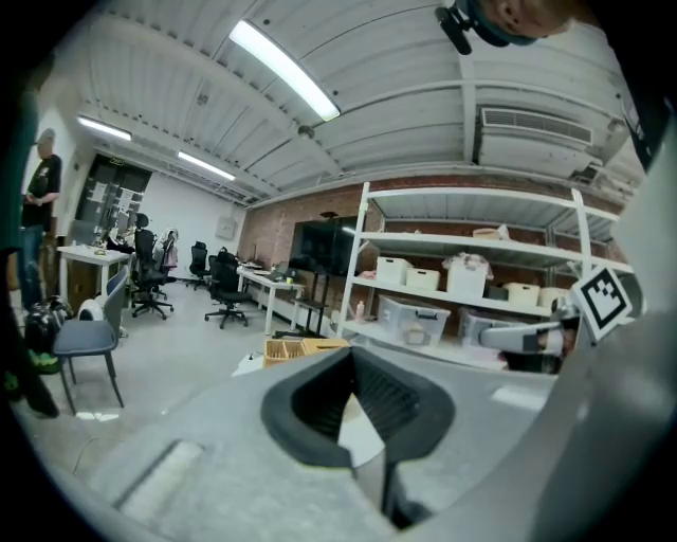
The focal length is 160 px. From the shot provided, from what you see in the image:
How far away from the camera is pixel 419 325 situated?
1008 millimetres

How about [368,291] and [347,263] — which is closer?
[347,263]

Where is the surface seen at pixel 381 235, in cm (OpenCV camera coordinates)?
(30.8, -29.5, 132.1)

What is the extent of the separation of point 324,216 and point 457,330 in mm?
2016

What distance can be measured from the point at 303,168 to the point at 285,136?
888 mm

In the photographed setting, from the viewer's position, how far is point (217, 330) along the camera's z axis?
1620mm

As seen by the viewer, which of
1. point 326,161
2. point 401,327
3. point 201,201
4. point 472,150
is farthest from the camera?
point 201,201

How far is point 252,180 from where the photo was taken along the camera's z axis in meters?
2.915

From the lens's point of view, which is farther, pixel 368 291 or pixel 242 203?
pixel 242 203

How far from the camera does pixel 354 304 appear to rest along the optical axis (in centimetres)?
207.2

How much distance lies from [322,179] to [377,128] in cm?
131.6

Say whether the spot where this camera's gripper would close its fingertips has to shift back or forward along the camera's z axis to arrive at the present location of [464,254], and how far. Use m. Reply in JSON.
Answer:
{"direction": "forward", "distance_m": 0.907}

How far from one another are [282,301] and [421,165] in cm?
299.5

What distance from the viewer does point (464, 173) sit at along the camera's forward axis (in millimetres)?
1469

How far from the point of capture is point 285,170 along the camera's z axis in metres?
2.730

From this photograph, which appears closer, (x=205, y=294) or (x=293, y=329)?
(x=293, y=329)

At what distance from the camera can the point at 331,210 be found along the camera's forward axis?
2.482m

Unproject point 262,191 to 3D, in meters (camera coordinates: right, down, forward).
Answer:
(-1.886, -1.821, 3.213)

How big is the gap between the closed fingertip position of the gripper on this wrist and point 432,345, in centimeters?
120.4

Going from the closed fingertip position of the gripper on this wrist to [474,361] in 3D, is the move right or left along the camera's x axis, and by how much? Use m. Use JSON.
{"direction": "right", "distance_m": 0.869}

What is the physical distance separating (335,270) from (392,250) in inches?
27.07

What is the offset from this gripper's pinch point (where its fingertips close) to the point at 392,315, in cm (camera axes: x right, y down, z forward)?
(34.6, 28.5, 102.0)

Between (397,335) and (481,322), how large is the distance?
23.22 inches

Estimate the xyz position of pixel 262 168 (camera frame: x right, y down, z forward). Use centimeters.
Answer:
(-164.8, -203.8, 268.3)

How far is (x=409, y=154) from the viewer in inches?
71.98

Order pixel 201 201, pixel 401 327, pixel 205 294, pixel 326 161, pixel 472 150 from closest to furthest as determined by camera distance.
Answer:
pixel 401 327 → pixel 472 150 → pixel 326 161 → pixel 205 294 → pixel 201 201

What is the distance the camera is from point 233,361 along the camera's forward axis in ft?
3.939
